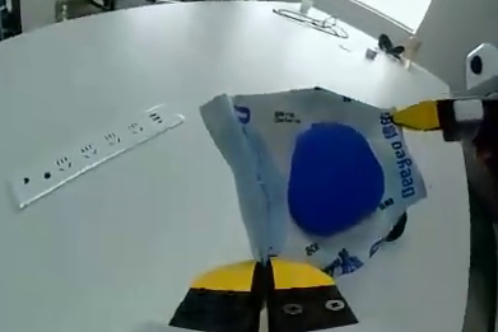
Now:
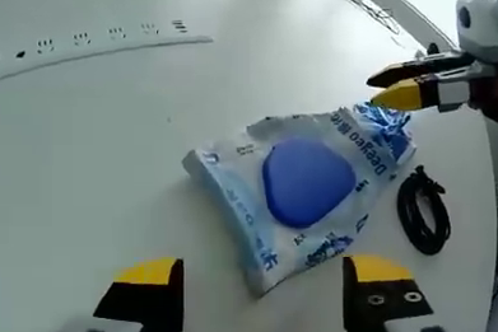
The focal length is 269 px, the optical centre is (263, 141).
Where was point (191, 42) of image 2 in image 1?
[169, 129]
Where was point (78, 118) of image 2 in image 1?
[115, 215]
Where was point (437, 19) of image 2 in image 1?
[383, 7]
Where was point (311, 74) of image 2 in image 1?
hidden
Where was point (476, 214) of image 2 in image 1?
[444, 189]
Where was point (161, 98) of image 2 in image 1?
[165, 184]
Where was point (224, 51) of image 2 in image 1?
[197, 128]
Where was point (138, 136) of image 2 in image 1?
[159, 216]
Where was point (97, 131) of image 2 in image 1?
[131, 220]
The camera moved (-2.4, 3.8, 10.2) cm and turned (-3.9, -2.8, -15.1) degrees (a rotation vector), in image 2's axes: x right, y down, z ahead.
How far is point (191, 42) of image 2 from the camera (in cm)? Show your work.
In image 1: (169, 129)
Lens distortion: too large to triangulate
Estimated depth ≈ 29.9 cm
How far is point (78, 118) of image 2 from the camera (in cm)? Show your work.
In image 1: (115, 215)
Lens distortion: too large to triangulate
Estimated depth ≈ 17.4 cm
